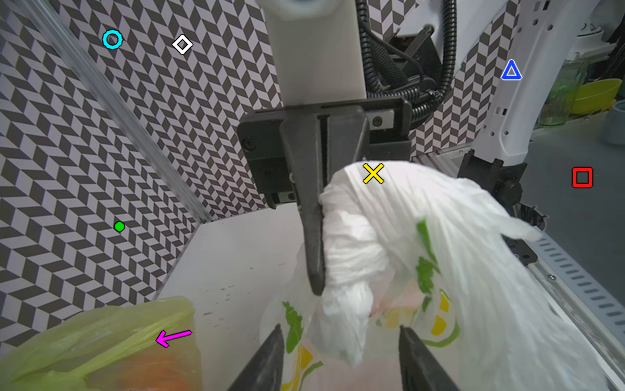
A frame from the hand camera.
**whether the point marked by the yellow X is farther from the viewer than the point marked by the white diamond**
no

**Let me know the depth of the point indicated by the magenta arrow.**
11.7 inches

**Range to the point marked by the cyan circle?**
18.4 inches

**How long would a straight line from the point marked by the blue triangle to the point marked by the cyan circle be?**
29.3 inches

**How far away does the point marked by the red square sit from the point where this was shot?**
17.8 inches

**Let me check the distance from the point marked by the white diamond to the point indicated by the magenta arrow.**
21.3 inches

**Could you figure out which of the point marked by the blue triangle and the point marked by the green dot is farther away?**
the point marked by the green dot

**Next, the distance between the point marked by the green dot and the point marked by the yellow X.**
24.7 inches

